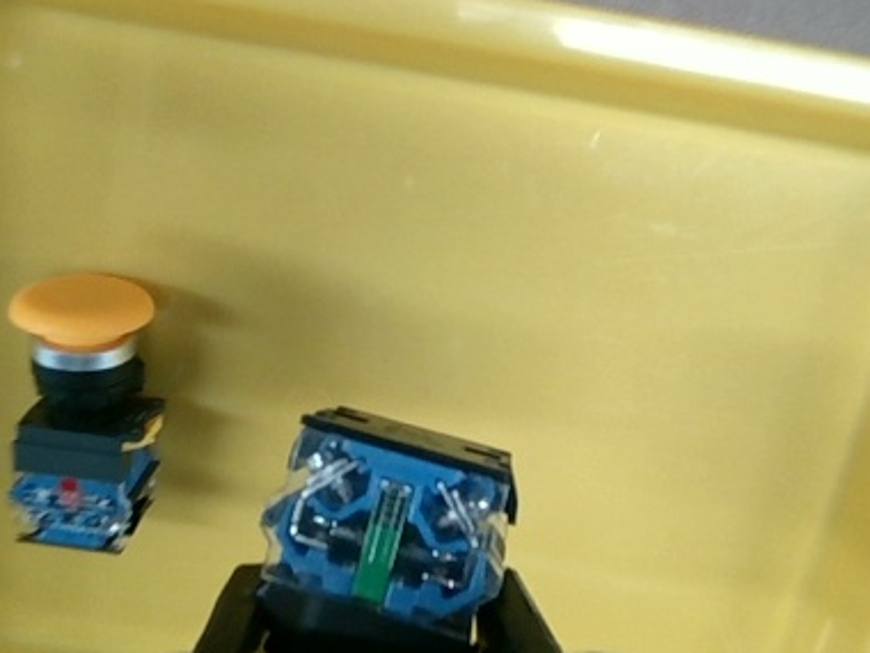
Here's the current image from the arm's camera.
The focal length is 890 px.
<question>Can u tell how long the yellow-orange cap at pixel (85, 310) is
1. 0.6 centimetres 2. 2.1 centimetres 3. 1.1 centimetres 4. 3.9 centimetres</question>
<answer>4</answer>
